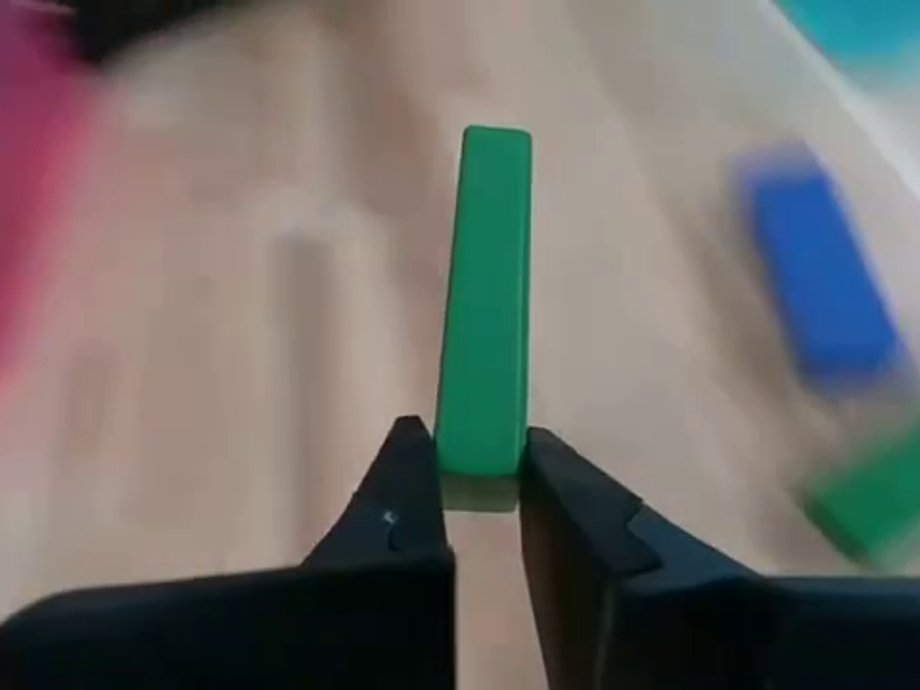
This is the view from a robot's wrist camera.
1. Is the x-value of the green block @ <483, 372> larger than that of the blue block @ <850, 351> in the image?
No
2. If things can only be pushed leftward in the camera's view, which of the blue block @ <850, 351> or the green block @ <483, 372> should be pushed to widen the gap between them?
The green block
3. Would the blue block @ <850, 351> need a longer hook than the green block @ <483, 372> to pull it in to the camera?
Yes
4. Applying a synthetic depth-of-field filter focused right near the lens, which would lose more detail, the green block @ <483, 372> or the blue block @ <850, 351>?
The blue block
